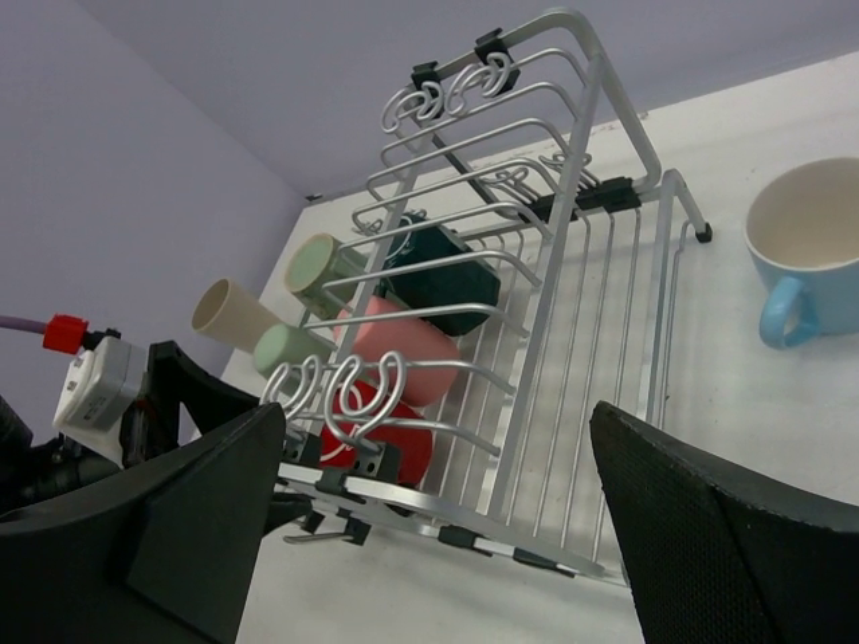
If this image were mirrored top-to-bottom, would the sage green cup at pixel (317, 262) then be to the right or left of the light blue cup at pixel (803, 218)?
left
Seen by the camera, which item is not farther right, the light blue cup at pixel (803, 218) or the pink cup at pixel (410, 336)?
the pink cup
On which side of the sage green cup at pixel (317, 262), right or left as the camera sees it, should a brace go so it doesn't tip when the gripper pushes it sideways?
left
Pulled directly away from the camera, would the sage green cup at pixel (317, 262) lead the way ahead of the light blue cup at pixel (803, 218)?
yes
